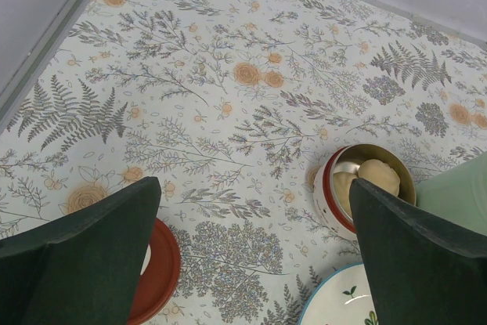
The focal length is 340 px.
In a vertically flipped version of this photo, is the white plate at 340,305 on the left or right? right
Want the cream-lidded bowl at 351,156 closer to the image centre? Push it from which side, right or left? right
